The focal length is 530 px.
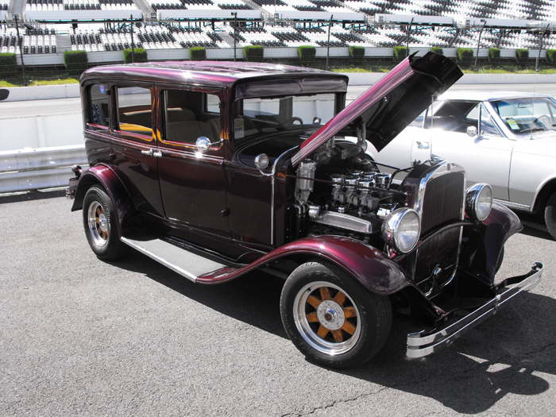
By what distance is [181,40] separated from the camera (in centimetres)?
2934

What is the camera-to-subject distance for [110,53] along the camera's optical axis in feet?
85.8

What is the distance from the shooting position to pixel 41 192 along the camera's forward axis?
800 cm

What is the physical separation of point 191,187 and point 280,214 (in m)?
0.93

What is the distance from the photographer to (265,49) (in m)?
28.6

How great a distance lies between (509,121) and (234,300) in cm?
410

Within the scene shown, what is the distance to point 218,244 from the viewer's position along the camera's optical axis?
14.5 feet

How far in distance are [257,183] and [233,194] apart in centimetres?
28

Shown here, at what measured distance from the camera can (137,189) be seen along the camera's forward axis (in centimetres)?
495

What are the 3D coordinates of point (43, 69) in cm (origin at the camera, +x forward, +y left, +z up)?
(2483, 1097, 650)

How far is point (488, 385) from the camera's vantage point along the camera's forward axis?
320 centimetres

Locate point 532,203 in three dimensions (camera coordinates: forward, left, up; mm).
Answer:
(5945, -2850, 53)

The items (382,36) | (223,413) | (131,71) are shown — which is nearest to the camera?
(223,413)

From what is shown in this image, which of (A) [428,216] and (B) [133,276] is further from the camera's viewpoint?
(B) [133,276]

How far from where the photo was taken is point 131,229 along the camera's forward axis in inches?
196

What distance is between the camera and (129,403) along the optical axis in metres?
3.05

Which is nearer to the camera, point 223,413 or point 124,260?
point 223,413

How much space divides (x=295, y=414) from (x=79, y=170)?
13.0 ft

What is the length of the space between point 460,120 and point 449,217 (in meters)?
3.26

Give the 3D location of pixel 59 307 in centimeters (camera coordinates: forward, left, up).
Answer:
(429, 176, -80)

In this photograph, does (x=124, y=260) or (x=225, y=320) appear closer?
(x=225, y=320)

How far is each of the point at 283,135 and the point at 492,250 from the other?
6.08 ft

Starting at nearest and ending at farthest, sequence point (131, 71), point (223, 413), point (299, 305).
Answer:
point (223, 413)
point (299, 305)
point (131, 71)
